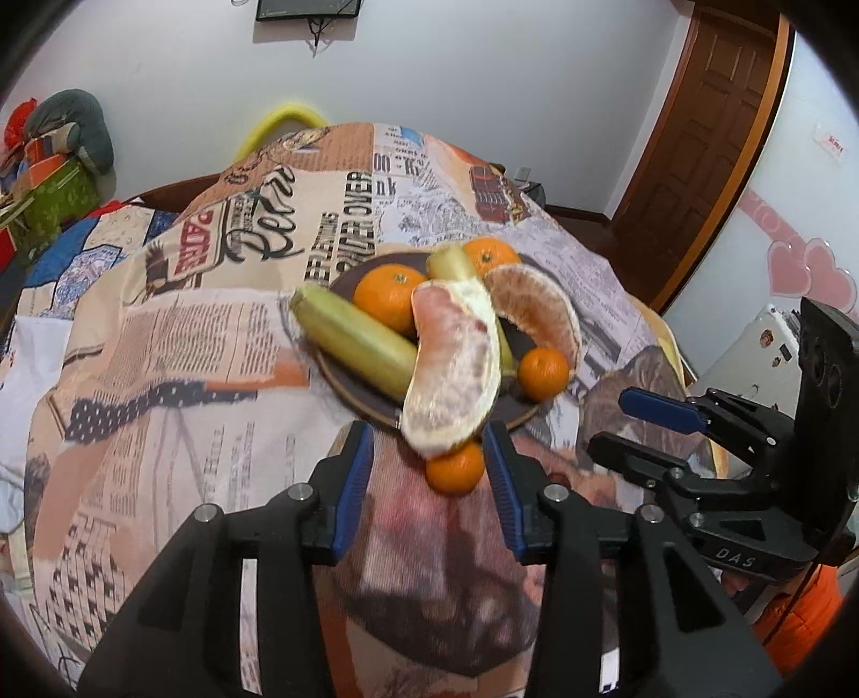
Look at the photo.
Can I get the width of the peeled pomelo wedge located at column 455, row 384? A rough figure will do. Answer in a sentence.
Answer:
The physical width of the peeled pomelo wedge located at column 455, row 384 comes out to 5 centimeters.
Camera-to-dark plate range? A rough figure will do. Answer in a sentence.
Answer:
As far as I can tell, the dark plate is 21 centimeters from the camera.
